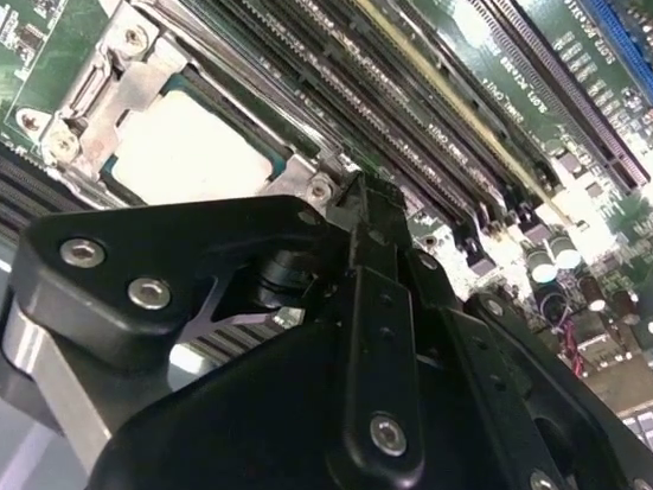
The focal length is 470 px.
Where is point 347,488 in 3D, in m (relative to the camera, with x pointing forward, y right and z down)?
(0.062, 0.003, 0.032)

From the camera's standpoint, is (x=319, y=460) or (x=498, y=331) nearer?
(x=319, y=460)

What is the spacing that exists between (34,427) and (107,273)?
0.132m

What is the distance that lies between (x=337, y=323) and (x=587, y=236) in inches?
4.57

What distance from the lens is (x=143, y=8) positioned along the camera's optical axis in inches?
4.92

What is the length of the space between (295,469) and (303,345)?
0.080 ft

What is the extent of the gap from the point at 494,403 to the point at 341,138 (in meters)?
0.093

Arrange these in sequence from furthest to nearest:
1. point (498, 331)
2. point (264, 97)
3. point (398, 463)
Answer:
point (264, 97)
point (498, 331)
point (398, 463)

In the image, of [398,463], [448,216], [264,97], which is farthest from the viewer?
[448,216]

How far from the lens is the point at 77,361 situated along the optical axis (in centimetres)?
7.1

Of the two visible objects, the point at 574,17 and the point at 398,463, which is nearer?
the point at 398,463

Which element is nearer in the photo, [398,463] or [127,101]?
[398,463]

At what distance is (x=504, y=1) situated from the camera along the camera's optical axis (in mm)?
110

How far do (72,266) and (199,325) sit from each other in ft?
0.108

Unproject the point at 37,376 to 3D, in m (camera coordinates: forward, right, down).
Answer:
(0.076, -0.046, 0.021)

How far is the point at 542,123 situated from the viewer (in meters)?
0.138

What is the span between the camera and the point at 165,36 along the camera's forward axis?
128mm

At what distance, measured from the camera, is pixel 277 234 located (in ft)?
0.343

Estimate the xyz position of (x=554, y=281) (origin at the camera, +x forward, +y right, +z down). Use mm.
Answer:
(174, 86, 14)

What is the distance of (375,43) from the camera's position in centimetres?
12.6

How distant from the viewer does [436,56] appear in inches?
5.01

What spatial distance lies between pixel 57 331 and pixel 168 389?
1.9 cm

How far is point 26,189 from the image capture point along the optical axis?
170 millimetres
